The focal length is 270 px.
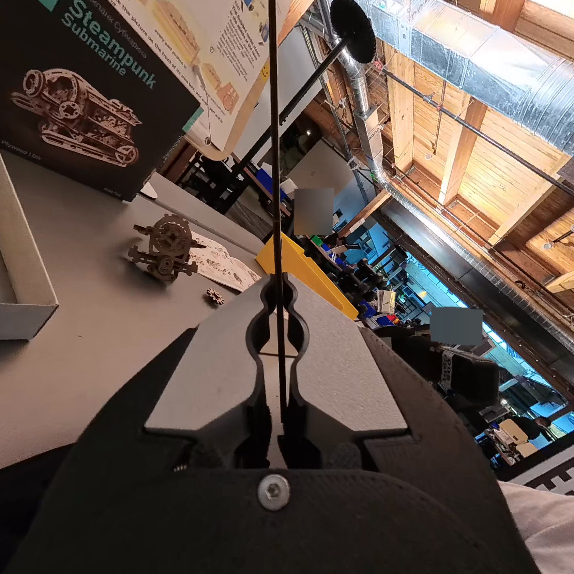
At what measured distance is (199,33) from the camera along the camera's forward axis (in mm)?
399

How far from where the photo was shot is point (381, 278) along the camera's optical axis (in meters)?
1.347

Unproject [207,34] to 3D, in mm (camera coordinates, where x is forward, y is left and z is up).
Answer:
(408, 113, 355)

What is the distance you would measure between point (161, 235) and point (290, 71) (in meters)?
6.018

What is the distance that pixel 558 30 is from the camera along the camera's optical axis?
2.525 metres

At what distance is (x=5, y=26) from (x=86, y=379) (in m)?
0.282

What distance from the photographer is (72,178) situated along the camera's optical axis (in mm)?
333

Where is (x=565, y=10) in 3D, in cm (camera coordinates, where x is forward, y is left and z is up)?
(185.1, -174.5, 171.9)

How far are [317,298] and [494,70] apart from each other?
3.044 meters

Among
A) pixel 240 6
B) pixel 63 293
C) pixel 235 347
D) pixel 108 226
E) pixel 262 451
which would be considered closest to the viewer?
pixel 235 347

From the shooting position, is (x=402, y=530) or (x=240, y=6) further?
(x=240, y=6)

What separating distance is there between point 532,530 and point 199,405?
44.1 cm

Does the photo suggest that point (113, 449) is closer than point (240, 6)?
Yes

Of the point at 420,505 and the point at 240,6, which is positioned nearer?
the point at 420,505

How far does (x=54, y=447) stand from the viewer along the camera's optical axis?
134 millimetres

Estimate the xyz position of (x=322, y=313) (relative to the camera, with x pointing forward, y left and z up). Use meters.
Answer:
(0.103, -0.014, -0.011)

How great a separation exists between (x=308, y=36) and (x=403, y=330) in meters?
5.736

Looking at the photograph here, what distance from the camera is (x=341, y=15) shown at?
1.841 m

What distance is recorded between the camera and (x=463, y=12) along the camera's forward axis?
7.650 feet

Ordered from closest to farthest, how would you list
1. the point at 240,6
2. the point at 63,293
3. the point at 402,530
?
the point at 402,530 < the point at 63,293 < the point at 240,6

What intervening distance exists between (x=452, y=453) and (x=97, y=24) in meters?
0.388

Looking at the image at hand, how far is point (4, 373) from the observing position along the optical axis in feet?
0.465

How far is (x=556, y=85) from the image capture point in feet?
6.486
